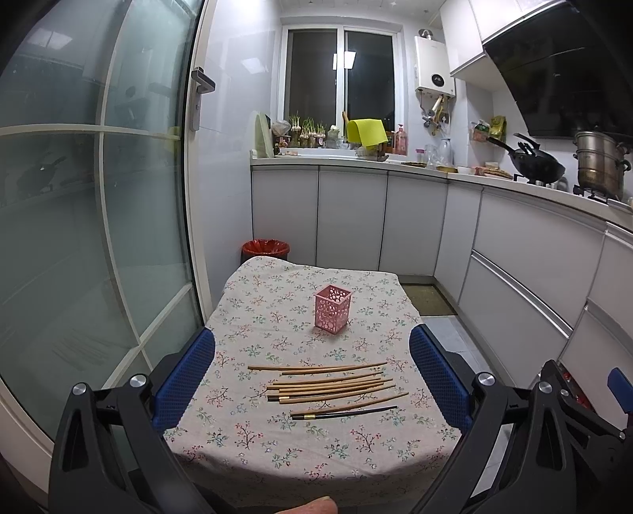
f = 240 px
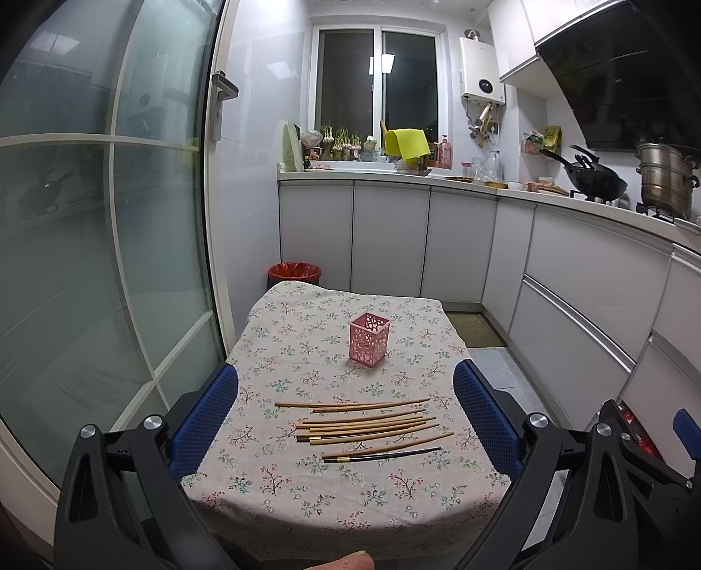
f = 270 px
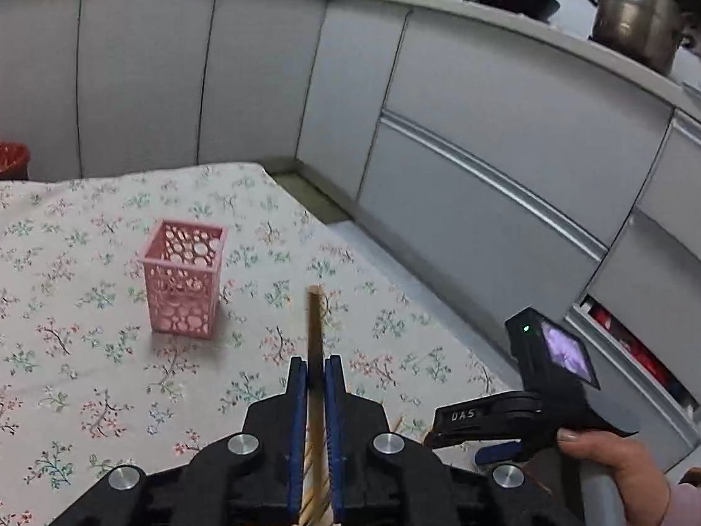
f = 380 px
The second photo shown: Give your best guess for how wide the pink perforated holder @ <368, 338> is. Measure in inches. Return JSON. {"result_in": 3.7}
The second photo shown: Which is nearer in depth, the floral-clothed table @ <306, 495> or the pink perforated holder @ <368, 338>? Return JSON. {"result": "floral-clothed table"}
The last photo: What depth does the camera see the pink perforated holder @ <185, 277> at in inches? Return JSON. {"result_in": 13.6}
